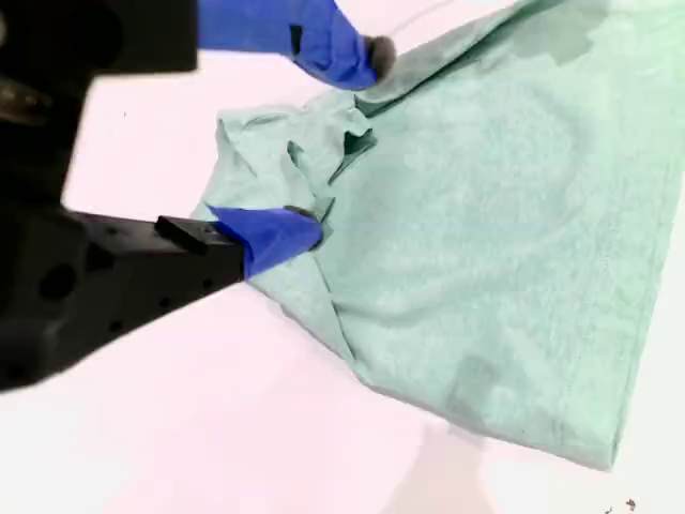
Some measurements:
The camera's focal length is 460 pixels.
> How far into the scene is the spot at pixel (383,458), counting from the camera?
Depth: 7.4 in.
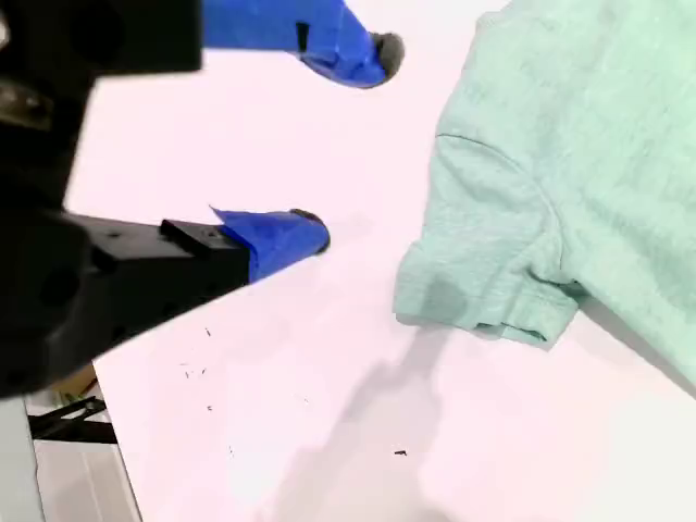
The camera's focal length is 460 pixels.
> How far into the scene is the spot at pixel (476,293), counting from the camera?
Depth: 6.6 in.
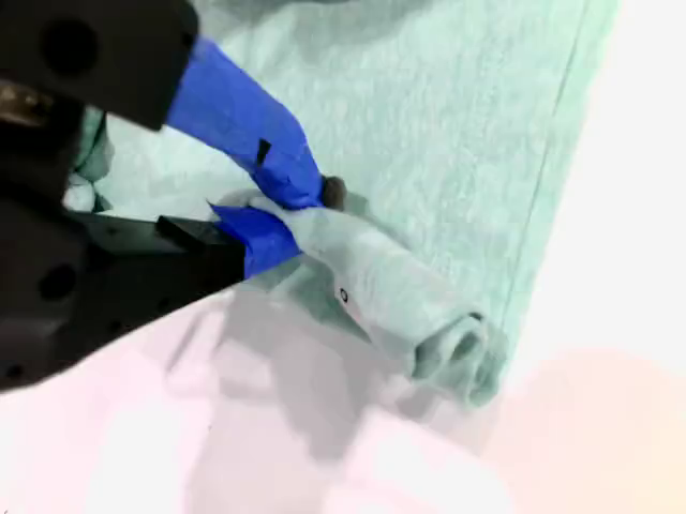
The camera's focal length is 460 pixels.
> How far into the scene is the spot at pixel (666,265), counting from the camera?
Depth: 3.3 in.
